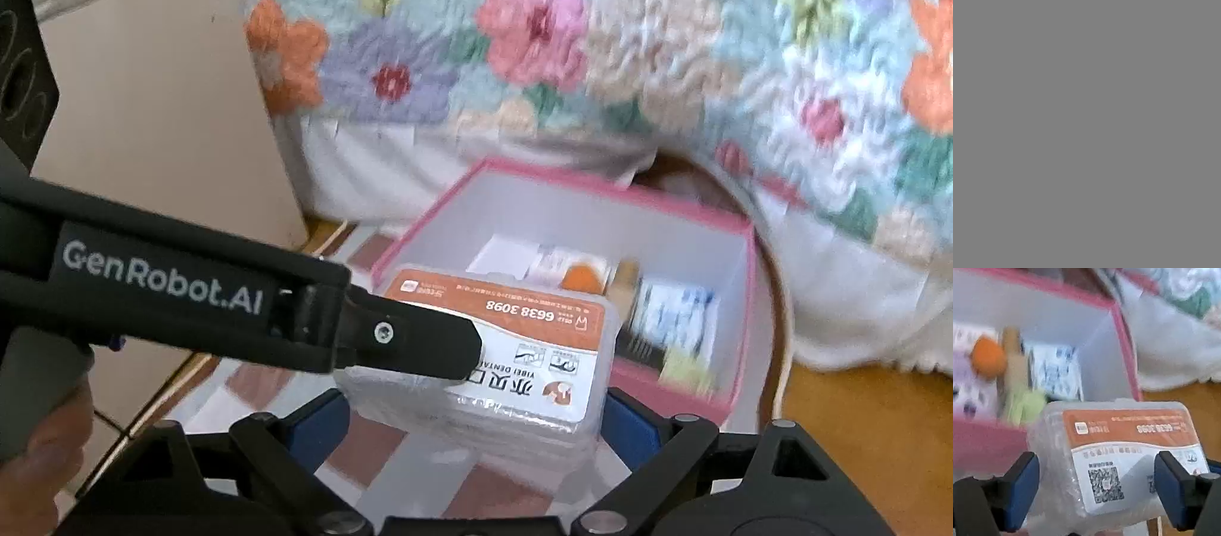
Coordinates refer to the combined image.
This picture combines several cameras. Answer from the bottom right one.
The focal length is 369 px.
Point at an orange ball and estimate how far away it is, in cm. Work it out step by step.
Position in the image: (988, 357)
Opposite edges: (982, 377), (996, 340)
Size in the image = √((996 - 982)² + (377 - 340)²) = 40 px
Real size ≈ 4.5 cm
Distance = focal length × real size / size in the image = 369 × 4.5 / 40 = 41.5 cm
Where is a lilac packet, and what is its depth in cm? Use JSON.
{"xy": [965, 391], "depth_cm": 36.8}
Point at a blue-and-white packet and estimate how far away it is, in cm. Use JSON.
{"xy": [1054, 377], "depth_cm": 46.6}
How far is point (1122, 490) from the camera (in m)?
0.135
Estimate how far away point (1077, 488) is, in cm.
13.0
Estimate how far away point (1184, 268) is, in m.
0.428
